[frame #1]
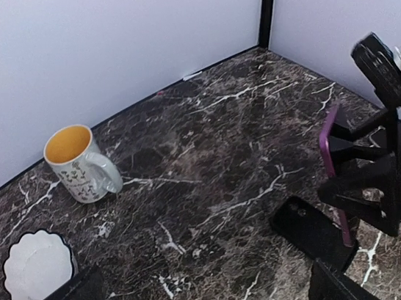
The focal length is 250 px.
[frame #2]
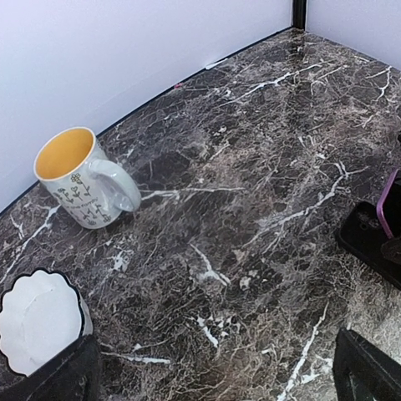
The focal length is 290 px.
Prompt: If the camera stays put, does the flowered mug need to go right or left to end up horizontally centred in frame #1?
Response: right

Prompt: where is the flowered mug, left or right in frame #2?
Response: left

